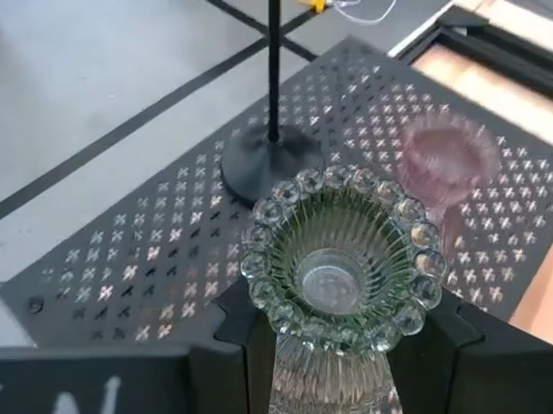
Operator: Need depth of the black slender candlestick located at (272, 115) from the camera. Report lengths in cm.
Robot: 20.7
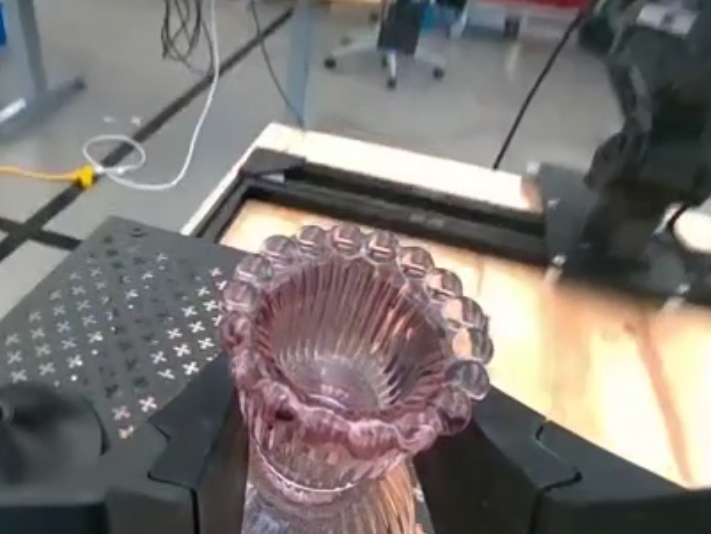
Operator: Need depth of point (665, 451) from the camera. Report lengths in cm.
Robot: 43.3
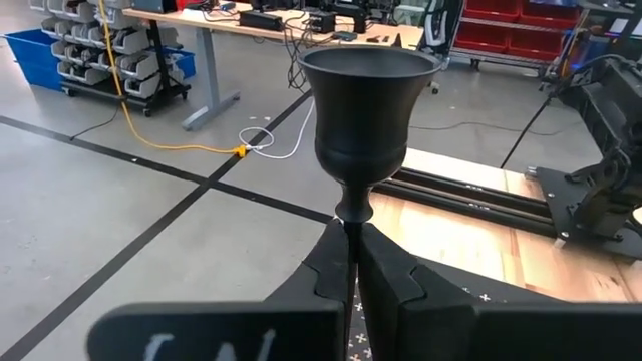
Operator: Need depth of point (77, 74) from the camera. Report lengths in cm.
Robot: 259.9
